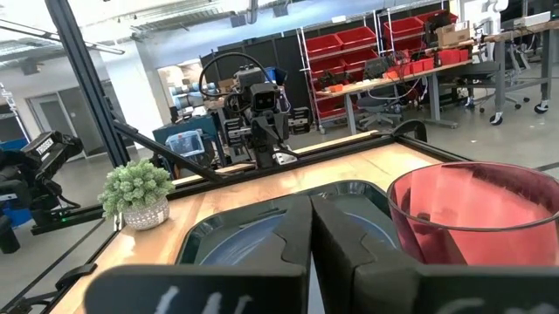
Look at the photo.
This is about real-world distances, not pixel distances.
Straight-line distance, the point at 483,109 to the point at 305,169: 12.9 feet.
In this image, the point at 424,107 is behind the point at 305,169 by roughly 10.7 feet.
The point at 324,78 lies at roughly 11.5 feet from the camera.
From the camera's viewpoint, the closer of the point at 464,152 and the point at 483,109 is the point at 464,152.
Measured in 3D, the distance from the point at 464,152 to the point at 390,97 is 4.8 feet.
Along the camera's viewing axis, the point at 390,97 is 12.5 feet out.
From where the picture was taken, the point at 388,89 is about 12.6 feet away.
